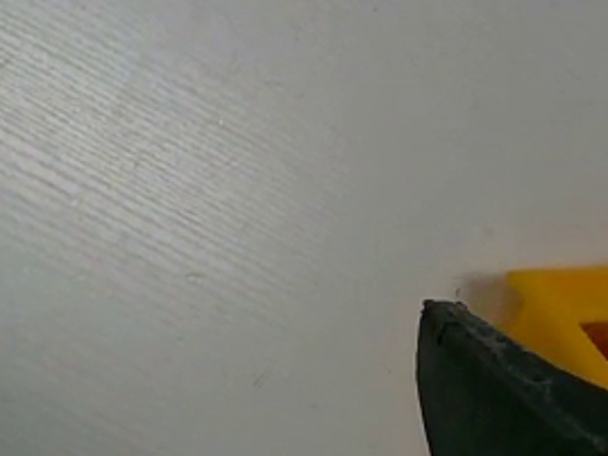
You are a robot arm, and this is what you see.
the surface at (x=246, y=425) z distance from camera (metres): 0.346
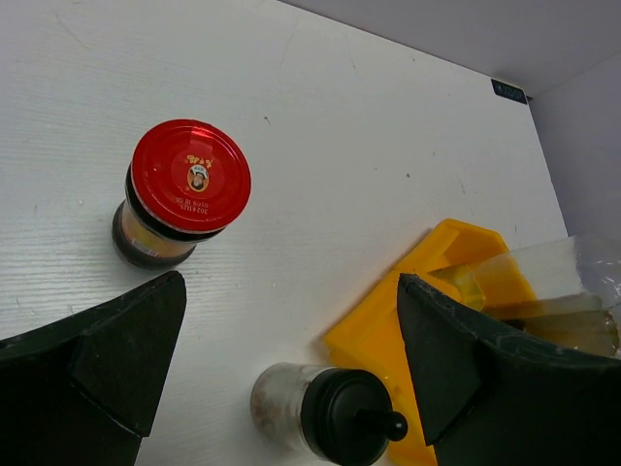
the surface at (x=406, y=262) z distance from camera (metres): 0.423
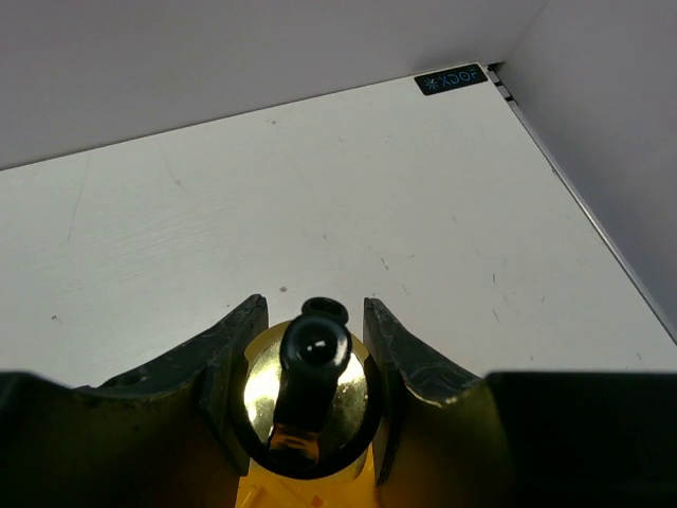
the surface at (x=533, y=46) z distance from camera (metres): 0.571
